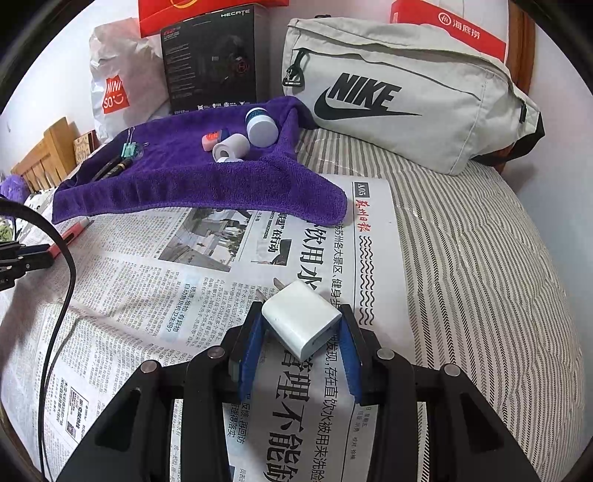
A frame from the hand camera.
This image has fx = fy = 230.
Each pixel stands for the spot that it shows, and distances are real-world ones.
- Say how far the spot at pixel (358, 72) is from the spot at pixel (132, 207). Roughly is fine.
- 30 centimeters
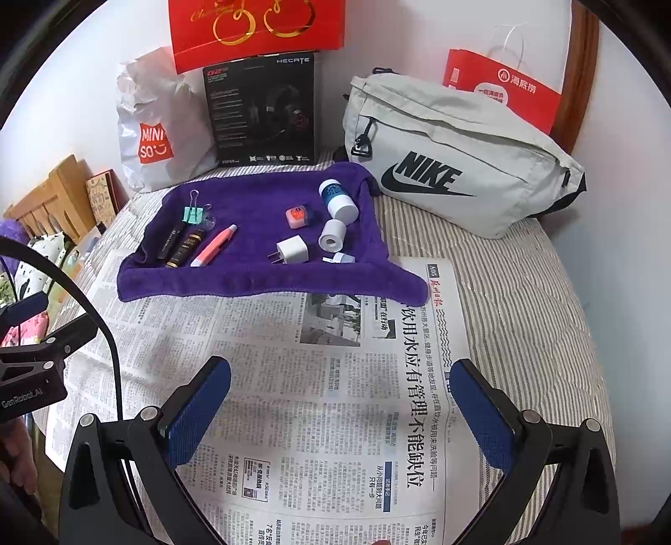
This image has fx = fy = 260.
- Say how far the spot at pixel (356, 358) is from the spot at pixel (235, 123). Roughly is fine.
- 46 centimeters
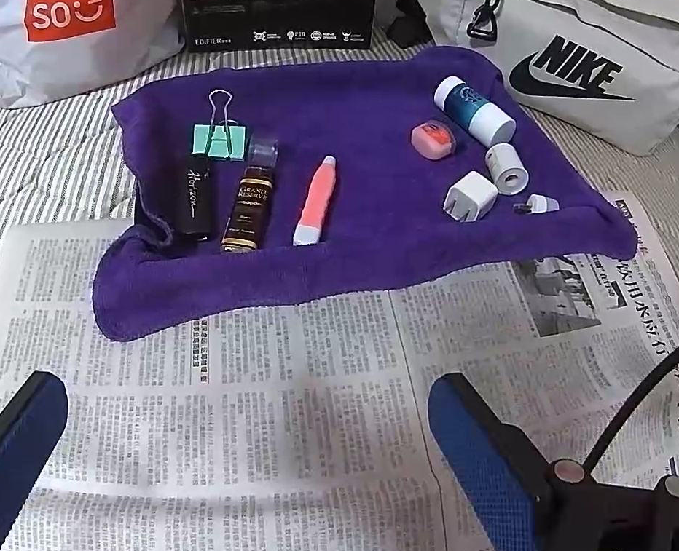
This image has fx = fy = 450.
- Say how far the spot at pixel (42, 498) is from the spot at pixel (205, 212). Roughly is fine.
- 21 centimeters
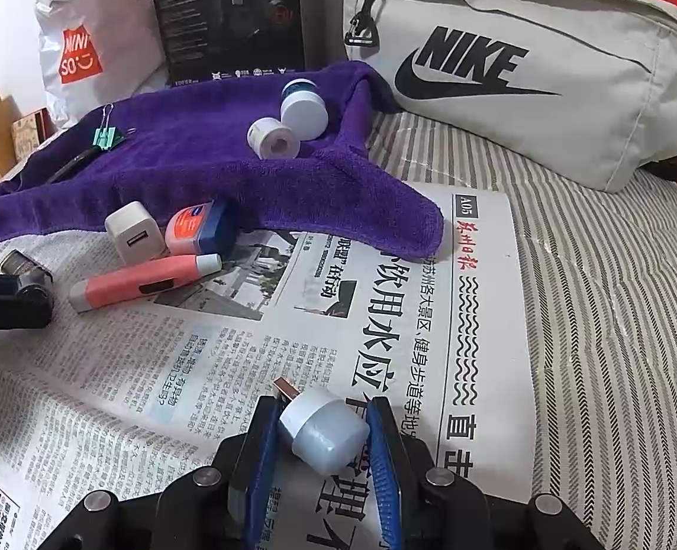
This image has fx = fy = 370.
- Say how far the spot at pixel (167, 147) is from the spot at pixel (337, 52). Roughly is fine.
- 31 centimeters
